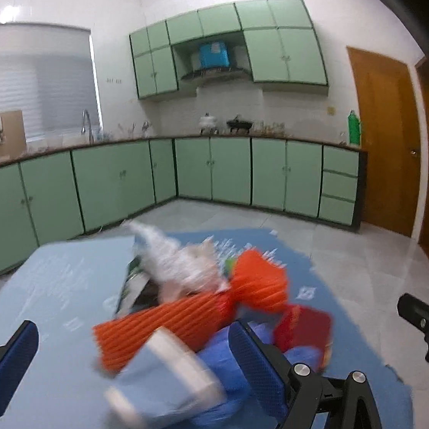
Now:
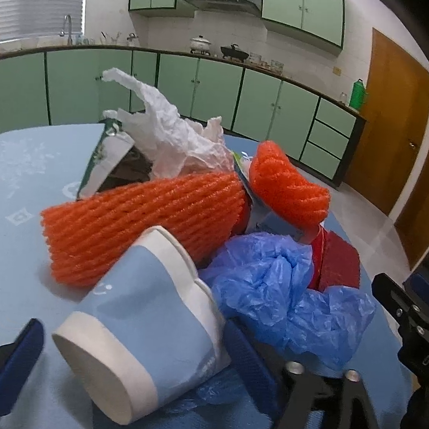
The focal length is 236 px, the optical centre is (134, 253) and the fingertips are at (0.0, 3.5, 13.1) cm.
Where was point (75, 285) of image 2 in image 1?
[117, 370]
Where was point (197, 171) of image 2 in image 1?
[189, 292]
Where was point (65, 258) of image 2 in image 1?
[111, 354]
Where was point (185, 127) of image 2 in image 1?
[182, 260]
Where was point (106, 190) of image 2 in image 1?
[132, 313]
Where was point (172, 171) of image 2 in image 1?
[173, 296]
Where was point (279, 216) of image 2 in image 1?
[253, 310]
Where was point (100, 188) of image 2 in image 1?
[129, 310]
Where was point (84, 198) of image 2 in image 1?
[119, 318]
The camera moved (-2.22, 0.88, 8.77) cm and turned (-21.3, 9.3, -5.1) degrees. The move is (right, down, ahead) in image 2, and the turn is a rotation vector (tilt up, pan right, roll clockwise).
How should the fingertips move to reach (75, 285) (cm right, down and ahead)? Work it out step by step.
In image 1: (117, 370)
Lens distortion: too large to triangulate
Depth by eye: about 15.0 cm
Right of the camera = (x - centre x) * depth / focal length = (75 - 134) * 15.0 / 236 = -3.8 cm
Down from the camera = (y - centre y) * depth / focal length = (285 - 253) * 15.0 / 236 = 2.0 cm
Offset = (right, down, depth) - fingertips = (-3.8, 2.0, 15.0) - (0.0, 3.5, 13.1) = (-3.8, -1.5, 1.9) cm
Would closing now pinch that exact spot? no
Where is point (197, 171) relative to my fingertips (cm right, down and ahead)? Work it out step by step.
In image 1: (189, 292)
Lens distortion: small
Corrected for the turn = (189, 292) rotated by (21.3, -9.3, 5.1) degrees = (150, 206)
Disparity in x = 150 - 197 = -47 px
Pixels from centre = 150 - 134 = 16 px
Depth = (focal length * move right - pixels from centre * move ahead) / disparity = (236 * (-2.22) - 16 * 8.77) / (-47) = (-523.92 - 140.32) / (-47) = -664.24 / (-47) = 14.1 cm
Right of the camera: about 4.1 cm
Down from the camera: about -5.3 cm
Offset = (right, down, depth) - fingertips = (4.1, -5.3, 14.1) - (0.0, 3.5, 13.1) = (4.1, -8.8, 1.0) cm
Would closing now pinch that exact spot? no
